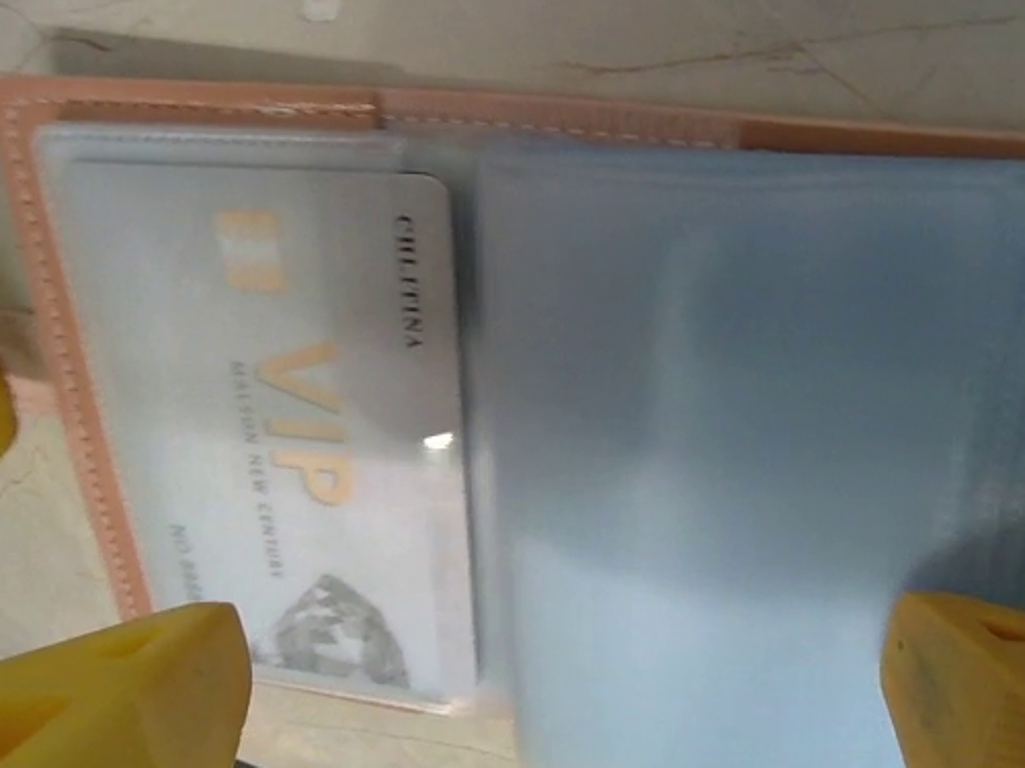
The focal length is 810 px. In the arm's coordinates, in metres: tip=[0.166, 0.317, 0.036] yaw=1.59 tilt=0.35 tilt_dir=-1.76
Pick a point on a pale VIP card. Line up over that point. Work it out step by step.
Pale VIP card: pixel (265, 308)
Spot straight below the gripper: (593, 580)
Offset right in the picture ≈ -0.045 m
Offset up in the picture ≈ 0.032 m
Picture right, in the arm's axes = (cos(yaw), sin(yaw)) = (cos(1.59), sin(1.59)) = (-0.019, 1.000)
Picture up, in the arm's axes = (-sin(yaw), cos(yaw)) = (-1.000, -0.019)
Move = offset right × picture right + offset up × picture up = -0.045 × (-0.019, 1.000) + 0.032 × (-1.000, -0.019) = (-0.031, -0.046) m
Target = tip + move = (0.166, 0.317) + (-0.031, -0.046) = (0.135, 0.271) m
Length of the move = √((-0.031)² + (-0.046)²) = 0.055 m
Lined up before moving (within 0.02 m)? 0.055 ≥ 0.02, so no
